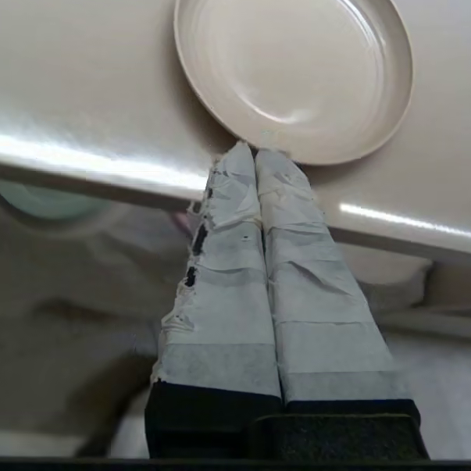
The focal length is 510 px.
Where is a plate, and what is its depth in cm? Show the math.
Pixel: (293, 45)
Opposite edges: (178, 1), (410, 91)
Size in pixels = √((410 - 178)² + (91 - 1)²) = 249 px
True size ≈ 19.5 cm
Depth = focal length × true size / size in pixels = 510 × 19.5 / 249 = 39.9 cm
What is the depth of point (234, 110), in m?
0.38
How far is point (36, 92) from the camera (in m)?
0.34
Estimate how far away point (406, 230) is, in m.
0.40
